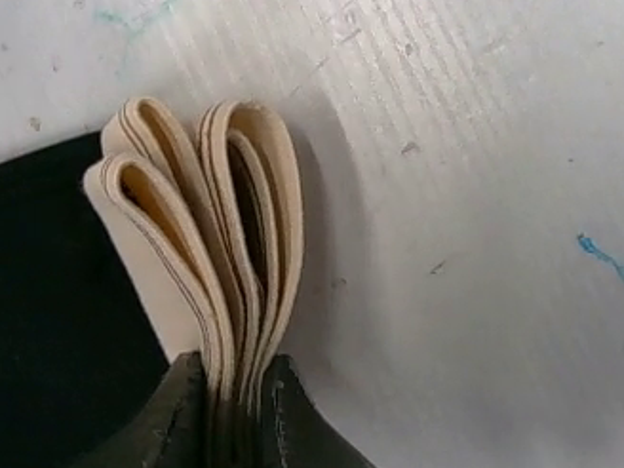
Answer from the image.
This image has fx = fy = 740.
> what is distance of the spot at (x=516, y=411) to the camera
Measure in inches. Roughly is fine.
about 6 in
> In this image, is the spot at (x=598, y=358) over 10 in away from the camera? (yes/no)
no
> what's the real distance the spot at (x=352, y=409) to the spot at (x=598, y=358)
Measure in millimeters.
about 51 mm
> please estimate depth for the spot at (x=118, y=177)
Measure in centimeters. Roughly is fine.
about 14 cm
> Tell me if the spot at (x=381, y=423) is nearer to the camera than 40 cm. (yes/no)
yes
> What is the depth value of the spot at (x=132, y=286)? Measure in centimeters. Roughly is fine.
about 16 cm
